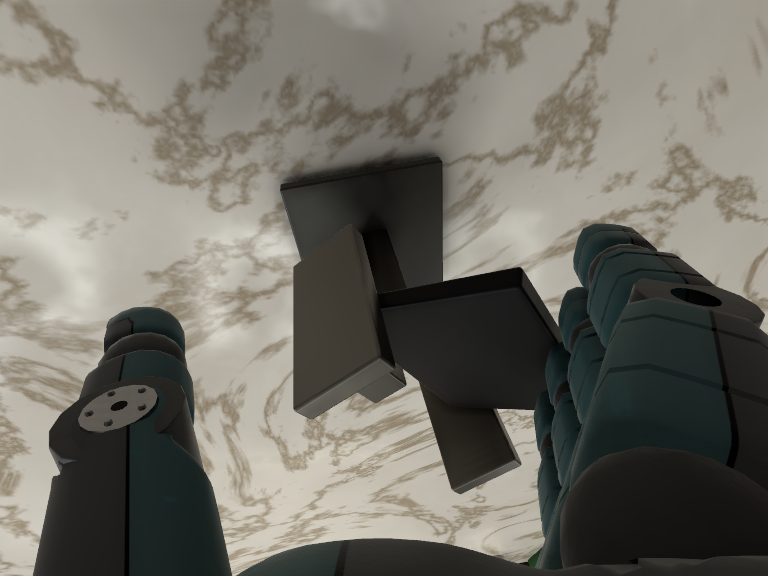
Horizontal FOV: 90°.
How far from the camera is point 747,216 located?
447 mm

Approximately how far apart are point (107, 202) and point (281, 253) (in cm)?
14.4

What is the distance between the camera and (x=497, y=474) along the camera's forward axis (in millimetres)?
256

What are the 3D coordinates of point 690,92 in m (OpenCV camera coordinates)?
(0.271, -0.173, 0.338)

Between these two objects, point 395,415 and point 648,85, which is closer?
point 648,85

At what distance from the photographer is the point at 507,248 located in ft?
1.36

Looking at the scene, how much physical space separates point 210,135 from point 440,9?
0.19m

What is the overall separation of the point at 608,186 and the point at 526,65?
0.16 m

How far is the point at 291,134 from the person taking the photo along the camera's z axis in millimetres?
303

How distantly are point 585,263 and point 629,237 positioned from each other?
0.64 inches

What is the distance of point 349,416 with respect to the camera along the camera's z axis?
56.9 centimetres

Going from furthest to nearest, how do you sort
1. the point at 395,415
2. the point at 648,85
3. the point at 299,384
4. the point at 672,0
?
the point at 395,415 > the point at 648,85 > the point at 672,0 > the point at 299,384

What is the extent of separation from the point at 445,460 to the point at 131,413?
0.737 ft

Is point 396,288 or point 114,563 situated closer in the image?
point 114,563

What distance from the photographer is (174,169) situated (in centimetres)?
30.4

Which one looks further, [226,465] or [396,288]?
[226,465]

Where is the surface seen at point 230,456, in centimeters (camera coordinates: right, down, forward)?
(-23.4, 25.7, 58.3)

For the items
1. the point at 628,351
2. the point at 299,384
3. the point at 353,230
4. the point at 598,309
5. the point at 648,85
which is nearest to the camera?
the point at 628,351

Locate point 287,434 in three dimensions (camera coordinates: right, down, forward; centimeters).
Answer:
(-14.4, 21.9, 57.1)

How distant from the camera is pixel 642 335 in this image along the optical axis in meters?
0.07

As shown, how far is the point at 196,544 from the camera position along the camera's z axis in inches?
3.03

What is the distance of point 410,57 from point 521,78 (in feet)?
0.31

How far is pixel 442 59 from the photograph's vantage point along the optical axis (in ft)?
0.94
